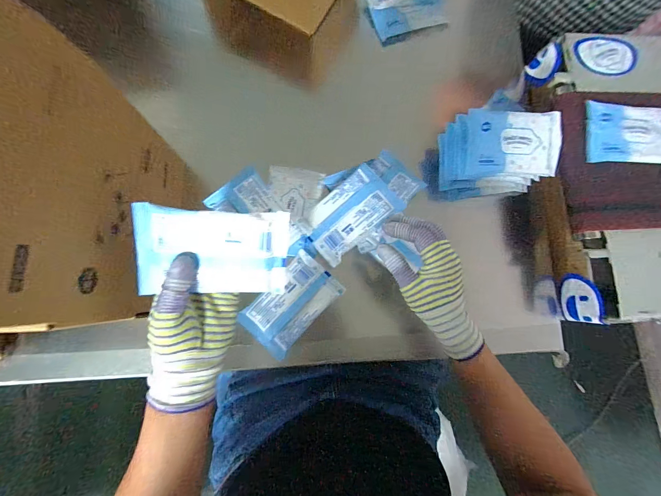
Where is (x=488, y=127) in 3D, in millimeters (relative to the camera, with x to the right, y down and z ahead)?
(212, -162, 397)

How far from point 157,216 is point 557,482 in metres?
0.470

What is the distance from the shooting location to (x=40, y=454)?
4.339 ft

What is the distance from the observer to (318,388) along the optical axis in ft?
1.483

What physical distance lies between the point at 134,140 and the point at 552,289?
2.074 ft

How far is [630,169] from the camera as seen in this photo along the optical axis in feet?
1.542

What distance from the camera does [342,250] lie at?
410mm

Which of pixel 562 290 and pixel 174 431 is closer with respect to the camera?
pixel 174 431

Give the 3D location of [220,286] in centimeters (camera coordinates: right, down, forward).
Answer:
(-11.0, 3.8, 29.5)

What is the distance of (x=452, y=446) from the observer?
604mm

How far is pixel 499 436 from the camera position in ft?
1.145

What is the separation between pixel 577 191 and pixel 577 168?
4.3 cm

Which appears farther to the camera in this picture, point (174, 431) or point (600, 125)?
point (600, 125)

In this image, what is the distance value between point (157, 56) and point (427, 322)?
106.5 cm

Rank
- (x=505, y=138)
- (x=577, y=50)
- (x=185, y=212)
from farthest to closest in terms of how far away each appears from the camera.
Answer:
(x=577, y=50) → (x=505, y=138) → (x=185, y=212)

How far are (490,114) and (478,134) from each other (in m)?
0.029

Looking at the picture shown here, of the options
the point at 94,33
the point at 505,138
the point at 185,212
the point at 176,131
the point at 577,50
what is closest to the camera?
the point at 185,212

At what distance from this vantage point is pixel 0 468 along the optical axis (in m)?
1.280

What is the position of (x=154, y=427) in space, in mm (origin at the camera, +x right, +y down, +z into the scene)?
(-162, 165, 272)

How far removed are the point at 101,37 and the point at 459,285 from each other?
1.051 m

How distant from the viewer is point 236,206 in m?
0.425

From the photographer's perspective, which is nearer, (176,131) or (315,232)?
(315,232)

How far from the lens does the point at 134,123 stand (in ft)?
1.057
